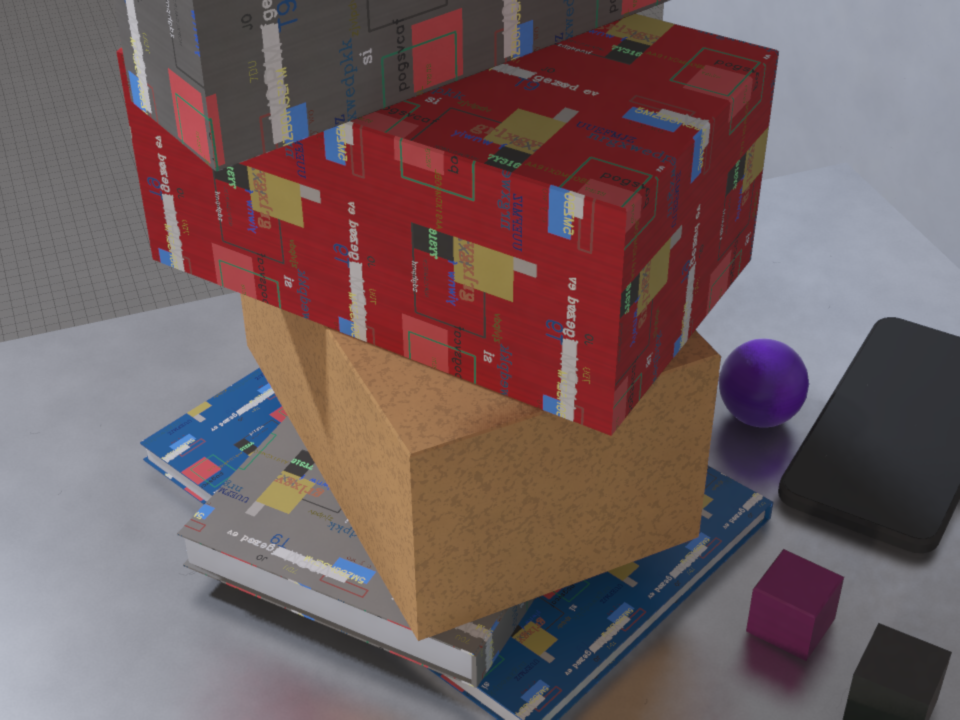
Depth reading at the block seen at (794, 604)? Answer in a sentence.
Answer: The estimated depth of the block seen at (794, 604) from the camera is 55.8 cm.
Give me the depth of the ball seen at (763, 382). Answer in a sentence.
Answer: The ball seen at (763, 382) lies at roughly 64.7 cm from the camera.
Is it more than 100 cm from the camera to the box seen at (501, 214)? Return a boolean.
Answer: False
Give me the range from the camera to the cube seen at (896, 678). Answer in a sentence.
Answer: The distance between the lens and the cube seen at (896, 678) is 52.8 cm.
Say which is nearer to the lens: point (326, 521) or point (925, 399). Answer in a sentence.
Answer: Of point (925, 399) and point (326, 521), the one nearer the lens is point (326, 521).
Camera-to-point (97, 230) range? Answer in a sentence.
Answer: Seen from the camera, point (97, 230) lies at a depth of 220.2 cm.
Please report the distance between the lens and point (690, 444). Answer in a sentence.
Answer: From the lens, point (690, 444) is about 54.3 cm away.
